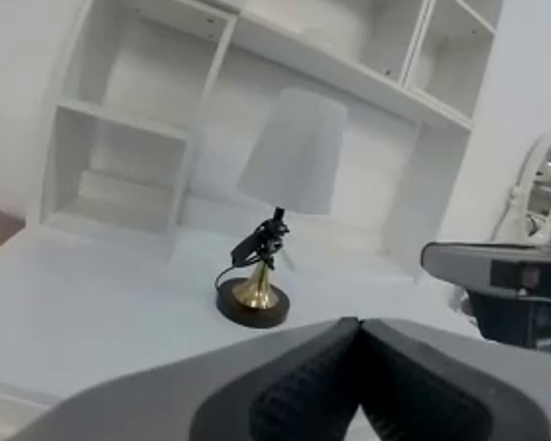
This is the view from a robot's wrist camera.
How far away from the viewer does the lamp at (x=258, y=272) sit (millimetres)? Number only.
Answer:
523
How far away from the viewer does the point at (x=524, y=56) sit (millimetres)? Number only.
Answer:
903
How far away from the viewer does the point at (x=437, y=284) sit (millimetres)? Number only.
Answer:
1159
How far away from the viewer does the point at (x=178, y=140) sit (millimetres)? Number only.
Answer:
778
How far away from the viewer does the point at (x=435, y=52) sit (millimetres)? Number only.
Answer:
803
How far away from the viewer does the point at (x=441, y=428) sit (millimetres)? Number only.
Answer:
64
